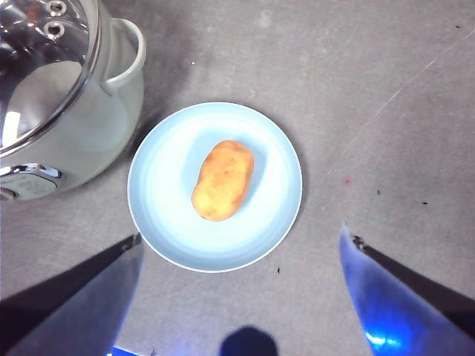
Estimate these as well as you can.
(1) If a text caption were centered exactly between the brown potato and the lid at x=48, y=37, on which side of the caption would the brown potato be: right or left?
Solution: right
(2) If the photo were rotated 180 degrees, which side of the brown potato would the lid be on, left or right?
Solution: right
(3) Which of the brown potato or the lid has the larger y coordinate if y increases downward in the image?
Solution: the brown potato
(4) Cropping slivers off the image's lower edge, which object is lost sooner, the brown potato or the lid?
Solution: the brown potato
